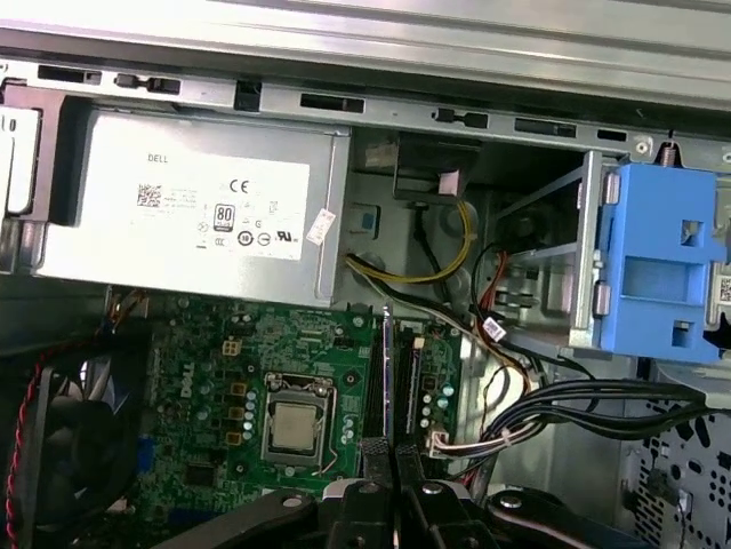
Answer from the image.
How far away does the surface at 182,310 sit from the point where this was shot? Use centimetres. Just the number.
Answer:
33.9
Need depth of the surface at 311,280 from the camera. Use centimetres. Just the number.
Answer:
19.9
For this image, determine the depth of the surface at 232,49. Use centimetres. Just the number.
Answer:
18.4
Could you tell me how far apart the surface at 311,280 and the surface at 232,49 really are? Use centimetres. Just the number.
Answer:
10.0
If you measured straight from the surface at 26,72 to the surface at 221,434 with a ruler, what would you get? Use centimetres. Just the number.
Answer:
25.2
